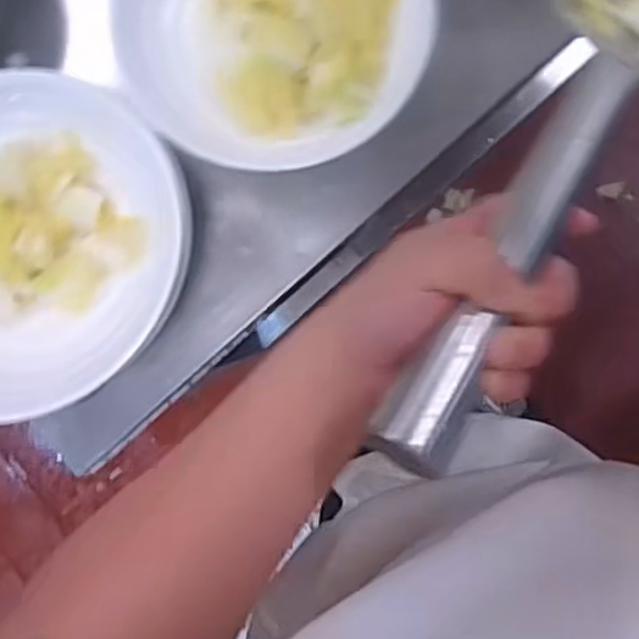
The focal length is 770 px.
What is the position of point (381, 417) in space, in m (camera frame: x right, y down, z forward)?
(0.027, 0.038, 0.328)

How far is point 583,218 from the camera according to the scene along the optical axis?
368mm

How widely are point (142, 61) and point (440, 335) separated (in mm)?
321

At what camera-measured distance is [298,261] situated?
23.20 inches

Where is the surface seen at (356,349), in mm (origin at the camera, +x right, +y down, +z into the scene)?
(19, 11, 363)

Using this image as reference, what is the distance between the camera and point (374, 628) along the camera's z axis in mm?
274

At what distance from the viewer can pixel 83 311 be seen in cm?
54.8

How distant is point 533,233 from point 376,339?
90 millimetres

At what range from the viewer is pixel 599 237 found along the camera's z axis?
1297 mm

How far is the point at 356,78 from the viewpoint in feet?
1.730

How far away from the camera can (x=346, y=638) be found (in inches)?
10.73

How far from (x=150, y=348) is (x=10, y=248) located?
120 millimetres

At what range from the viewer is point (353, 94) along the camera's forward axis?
20.73 inches

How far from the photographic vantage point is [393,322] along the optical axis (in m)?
0.359

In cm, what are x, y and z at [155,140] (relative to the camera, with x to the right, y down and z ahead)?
(-10.6, -12.2, 51.7)
